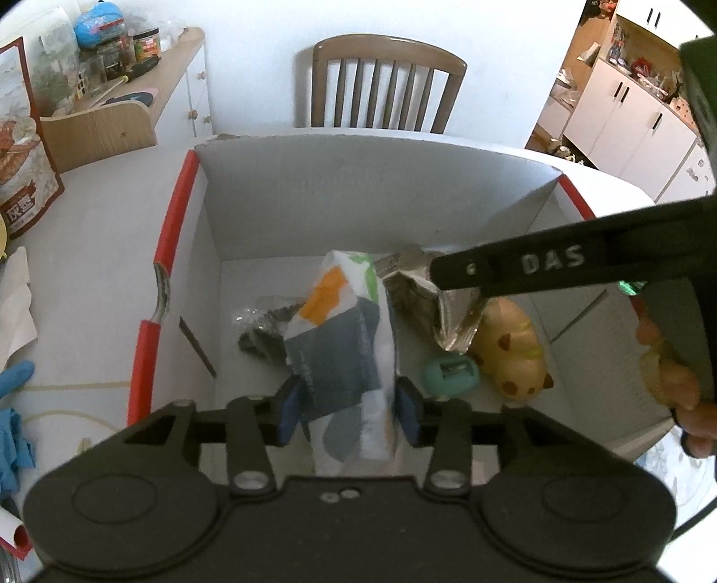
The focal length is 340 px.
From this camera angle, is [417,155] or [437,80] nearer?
[417,155]

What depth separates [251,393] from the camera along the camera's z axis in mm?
203

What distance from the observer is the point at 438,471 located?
0.204 feet

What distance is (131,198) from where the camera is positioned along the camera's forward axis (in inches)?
11.34

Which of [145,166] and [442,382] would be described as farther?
[145,166]

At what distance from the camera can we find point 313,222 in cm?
23.9

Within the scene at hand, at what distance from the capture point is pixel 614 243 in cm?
6.8

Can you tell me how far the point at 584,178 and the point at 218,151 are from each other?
1.901ft

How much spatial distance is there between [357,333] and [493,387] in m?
0.138

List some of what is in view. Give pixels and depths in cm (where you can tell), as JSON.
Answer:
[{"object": "red-edged cardboard box", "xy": [166, 251], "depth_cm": 12.9}, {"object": "blue glove", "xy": [14, 413]}, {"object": "wooden chair", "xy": [390, 46], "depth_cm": 70.3}, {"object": "yellow spotted plush", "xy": [511, 354], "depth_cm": 19.7}]

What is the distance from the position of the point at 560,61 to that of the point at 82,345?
5.133ft

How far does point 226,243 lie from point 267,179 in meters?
0.066

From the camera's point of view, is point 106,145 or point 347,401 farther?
point 106,145

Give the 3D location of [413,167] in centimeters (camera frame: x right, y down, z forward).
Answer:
(4.2, -9.4, 21.1)

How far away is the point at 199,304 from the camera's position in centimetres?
17.8

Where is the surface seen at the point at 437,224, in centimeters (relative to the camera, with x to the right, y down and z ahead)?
(6.9, -6.6, 25.7)

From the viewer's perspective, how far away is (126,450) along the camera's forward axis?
0.060 meters

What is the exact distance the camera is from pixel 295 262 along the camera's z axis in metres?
0.263
